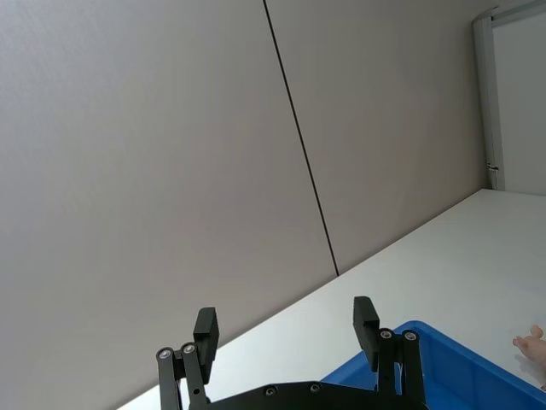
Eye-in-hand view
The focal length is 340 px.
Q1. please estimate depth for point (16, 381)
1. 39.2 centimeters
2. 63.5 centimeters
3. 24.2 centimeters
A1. 1.

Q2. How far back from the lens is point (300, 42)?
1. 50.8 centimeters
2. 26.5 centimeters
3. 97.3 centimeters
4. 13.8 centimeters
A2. 1.

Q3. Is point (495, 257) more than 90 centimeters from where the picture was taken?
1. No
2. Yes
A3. 1.

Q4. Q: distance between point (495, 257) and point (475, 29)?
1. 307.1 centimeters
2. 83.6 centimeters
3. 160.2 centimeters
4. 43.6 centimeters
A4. 4.

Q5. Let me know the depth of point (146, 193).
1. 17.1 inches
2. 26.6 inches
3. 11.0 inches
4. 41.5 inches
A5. 1.

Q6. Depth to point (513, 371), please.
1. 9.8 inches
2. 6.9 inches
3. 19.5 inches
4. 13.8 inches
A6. 4.

